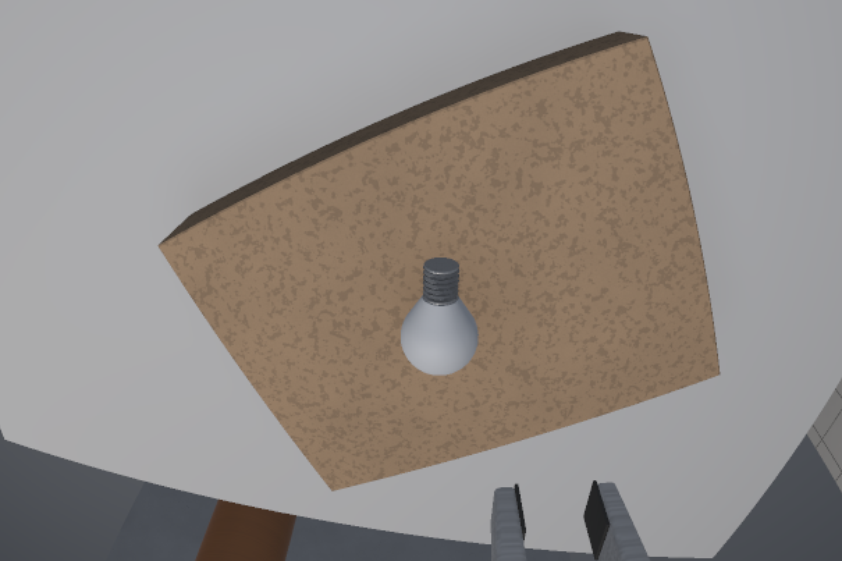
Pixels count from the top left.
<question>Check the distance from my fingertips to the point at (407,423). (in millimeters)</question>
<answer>Approximately 152 millimeters.</answer>
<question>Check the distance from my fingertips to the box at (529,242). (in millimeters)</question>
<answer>Approximately 120 millimeters.</answer>
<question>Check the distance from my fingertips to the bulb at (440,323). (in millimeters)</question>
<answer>Approximately 98 millimeters.</answer>
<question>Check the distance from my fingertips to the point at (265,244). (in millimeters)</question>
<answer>Approximately 157 millimeters.</answer>
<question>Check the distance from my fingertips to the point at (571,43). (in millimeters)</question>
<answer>Approximately 185 millimeters.</answer>
